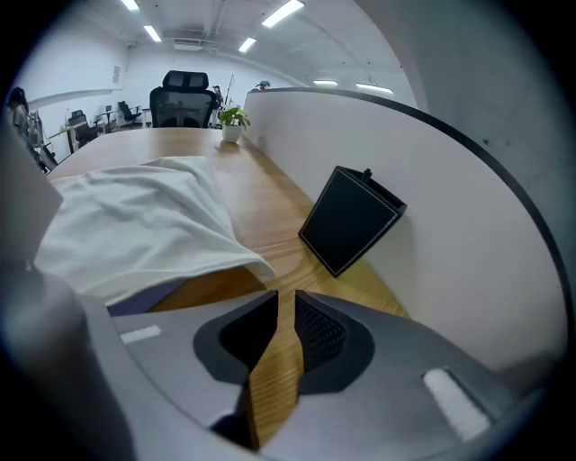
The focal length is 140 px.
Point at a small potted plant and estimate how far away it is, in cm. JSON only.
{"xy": [233, 120], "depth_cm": 42.1}
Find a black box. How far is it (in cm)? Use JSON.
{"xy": [352, 220], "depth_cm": 14.2}
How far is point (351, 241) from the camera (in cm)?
14.9
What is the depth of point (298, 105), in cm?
30.9
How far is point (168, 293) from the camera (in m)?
0.106
